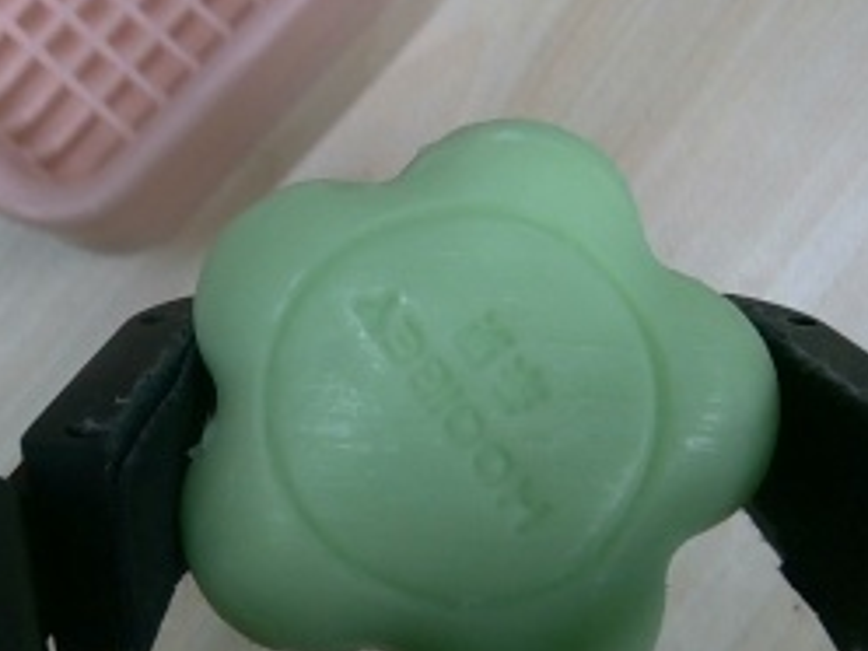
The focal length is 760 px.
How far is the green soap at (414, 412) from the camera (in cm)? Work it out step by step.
Physical span ≈ 5.6 cm
Edge pixels: (218, 399), (770, 436)
Span in pixels = √((770 - 218)² + (436 - 399)²) = 553 px
Distance = focal length · physical span / span in pixels = 760 · 5.6 / 553 = 7.7 cm
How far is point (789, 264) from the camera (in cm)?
17.3
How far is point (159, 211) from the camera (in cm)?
15.6
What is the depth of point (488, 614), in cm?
7.0
